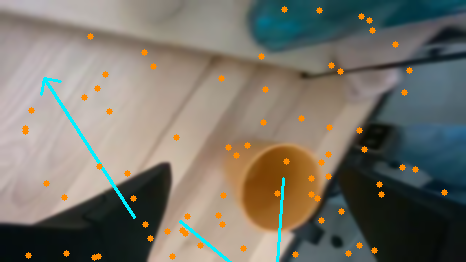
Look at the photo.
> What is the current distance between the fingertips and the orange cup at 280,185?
around 15.7cm
